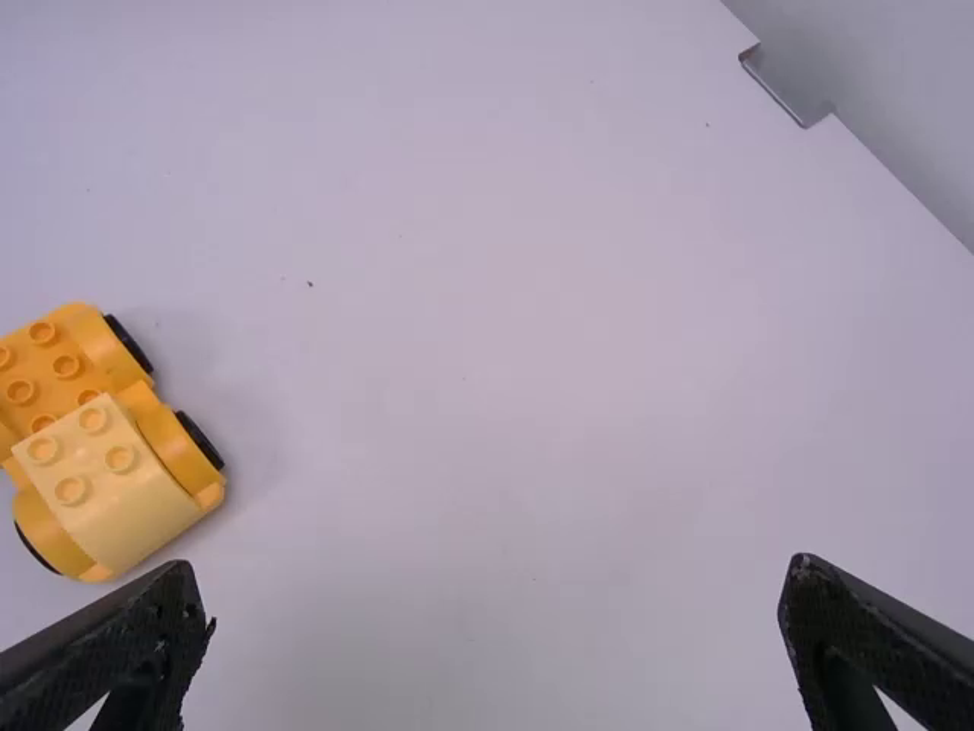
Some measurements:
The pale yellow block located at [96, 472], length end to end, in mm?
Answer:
It's 53 mm long.
